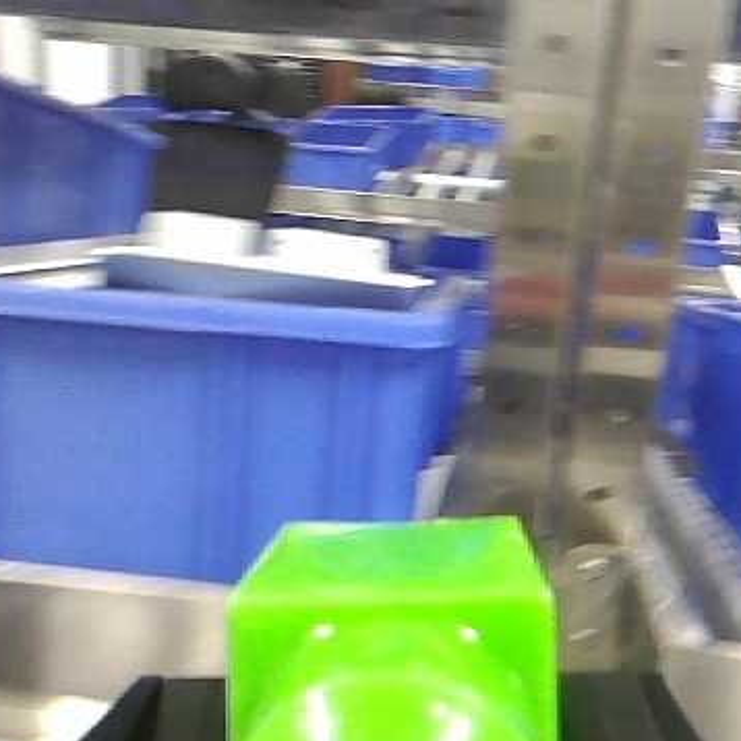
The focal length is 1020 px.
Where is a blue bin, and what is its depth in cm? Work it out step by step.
Pixel: (104, 429)
Edges: (103, 567), (115, 290)
Span in pixels = √((115 − 103)² + (567 − 290)²) = 277 px
Actual span ≈ 15.2 cm
Depth = focal length × actual span ÷ span in pixels = 1020 × 15.2 ÷ 277 = 56.0 cm
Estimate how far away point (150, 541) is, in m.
0.549
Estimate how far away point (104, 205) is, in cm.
102.7
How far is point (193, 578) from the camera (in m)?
0.553
